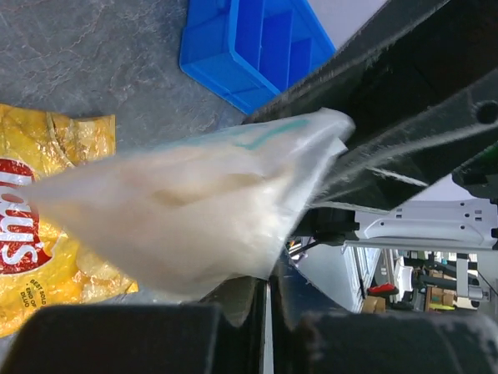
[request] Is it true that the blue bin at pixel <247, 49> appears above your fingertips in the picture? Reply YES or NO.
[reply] YES
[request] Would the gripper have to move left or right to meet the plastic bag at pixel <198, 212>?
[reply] Left
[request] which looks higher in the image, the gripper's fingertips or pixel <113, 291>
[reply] The gripper's fingertips
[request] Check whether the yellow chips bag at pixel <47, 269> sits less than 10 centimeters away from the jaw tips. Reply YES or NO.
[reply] NO
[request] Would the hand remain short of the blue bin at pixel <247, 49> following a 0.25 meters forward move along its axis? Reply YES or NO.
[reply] YES
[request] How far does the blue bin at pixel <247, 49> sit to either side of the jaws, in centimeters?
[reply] Left 3.1 centimeters
